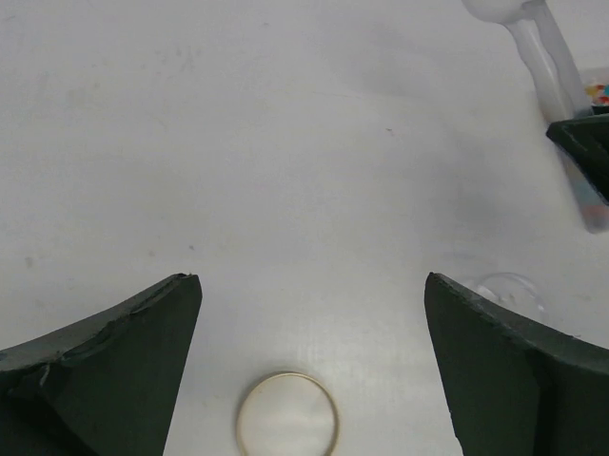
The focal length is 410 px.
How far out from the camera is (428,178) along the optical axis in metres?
0.434

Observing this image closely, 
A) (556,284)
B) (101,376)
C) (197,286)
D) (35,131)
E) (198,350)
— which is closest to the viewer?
(101,376)

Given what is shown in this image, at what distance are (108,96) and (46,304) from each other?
8.00 inches

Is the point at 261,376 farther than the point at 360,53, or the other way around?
the point at 360,53

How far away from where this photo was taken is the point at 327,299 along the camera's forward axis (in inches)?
15.08

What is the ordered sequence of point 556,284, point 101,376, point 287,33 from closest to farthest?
point 101,376, point 556,284, point 287,33

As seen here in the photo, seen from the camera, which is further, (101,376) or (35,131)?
(35,131)

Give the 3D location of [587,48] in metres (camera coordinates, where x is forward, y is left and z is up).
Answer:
(0.514, -0.361, 0.229)

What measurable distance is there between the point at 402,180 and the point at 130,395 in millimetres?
373

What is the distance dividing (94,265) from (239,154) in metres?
0.165

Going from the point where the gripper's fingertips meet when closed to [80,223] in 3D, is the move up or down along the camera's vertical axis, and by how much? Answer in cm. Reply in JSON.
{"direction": "up", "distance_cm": 2.4}

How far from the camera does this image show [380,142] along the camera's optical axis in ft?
1.434

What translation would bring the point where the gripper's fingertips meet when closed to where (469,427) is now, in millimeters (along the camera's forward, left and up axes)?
(-45, -41, -32)

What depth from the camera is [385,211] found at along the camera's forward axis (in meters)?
0.417

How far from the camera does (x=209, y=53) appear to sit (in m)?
0.436

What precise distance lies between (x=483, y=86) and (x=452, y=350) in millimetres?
445

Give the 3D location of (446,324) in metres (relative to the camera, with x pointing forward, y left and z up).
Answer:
(0.122, -0.043, -0.029)

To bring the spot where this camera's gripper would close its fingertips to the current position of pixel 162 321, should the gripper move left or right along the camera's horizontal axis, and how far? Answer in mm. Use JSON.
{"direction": "left", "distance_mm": 42}

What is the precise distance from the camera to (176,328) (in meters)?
0.127

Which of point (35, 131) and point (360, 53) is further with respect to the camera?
point (360, 53)

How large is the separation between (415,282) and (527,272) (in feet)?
0.412

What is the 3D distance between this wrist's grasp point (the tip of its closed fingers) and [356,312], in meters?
0.246

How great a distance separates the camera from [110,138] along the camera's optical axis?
395 mm

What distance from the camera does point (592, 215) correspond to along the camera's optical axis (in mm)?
443

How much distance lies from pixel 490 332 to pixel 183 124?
1.241 feet

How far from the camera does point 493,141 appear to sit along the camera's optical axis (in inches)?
18.06

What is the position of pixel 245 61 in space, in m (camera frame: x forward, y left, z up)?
(0.440, 0.063, 0.177)
